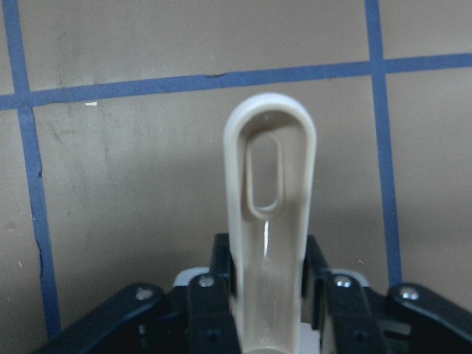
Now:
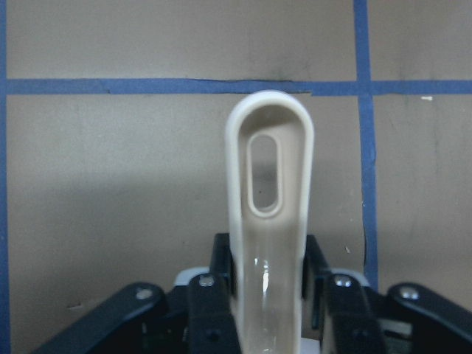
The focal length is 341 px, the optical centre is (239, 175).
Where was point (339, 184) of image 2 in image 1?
[6, 202]
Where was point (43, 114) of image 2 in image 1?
out of view
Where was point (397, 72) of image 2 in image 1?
[58, 80]
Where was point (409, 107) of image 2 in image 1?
[74, 115]
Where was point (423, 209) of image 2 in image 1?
[96, 218]
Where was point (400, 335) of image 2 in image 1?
on the gripper
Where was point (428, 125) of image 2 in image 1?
[96, 132]
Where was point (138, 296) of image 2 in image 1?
on the gripper
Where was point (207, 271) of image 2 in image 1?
on the gripper
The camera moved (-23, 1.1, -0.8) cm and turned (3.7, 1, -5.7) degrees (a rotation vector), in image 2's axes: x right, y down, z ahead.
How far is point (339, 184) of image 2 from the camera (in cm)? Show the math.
In image 1: (6, 202)
Lens distortion: small
Without the rotation = (6, 202) rotated by (-3.7, -1, 5.7) degrees = (-7, 201)
Shift in x = -7 - 339 = -346 px
Pixels from centre = -7 - 239 = -246 px
Depth = (focal length · move right - pixels from centre · move ahead) / shift = (341 · (-23) - (-246) · (-0.8)) / (-346) = (-7843 - 196.8) / (-346) = -8039.8 / (-346) = 23.2 cm
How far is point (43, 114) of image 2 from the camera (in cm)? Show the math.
In image 1: out of view, so can't triangulate
Depth ≈ 22.4 cm
